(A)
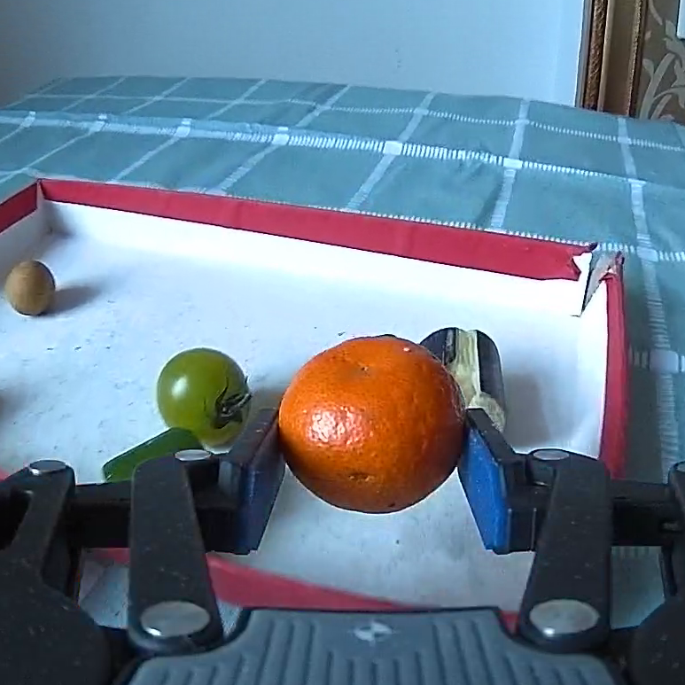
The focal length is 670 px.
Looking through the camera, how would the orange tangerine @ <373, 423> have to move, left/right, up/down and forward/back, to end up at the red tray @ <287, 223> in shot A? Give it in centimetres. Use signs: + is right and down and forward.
-4.2, -5.0, 20.5
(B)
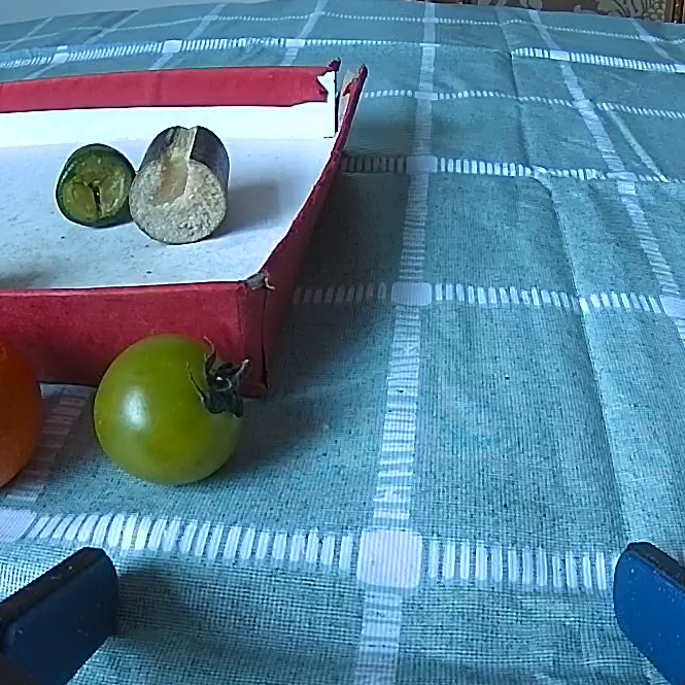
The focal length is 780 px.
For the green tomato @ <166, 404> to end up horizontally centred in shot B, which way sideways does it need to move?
right
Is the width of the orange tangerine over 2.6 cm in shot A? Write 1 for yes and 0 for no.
1
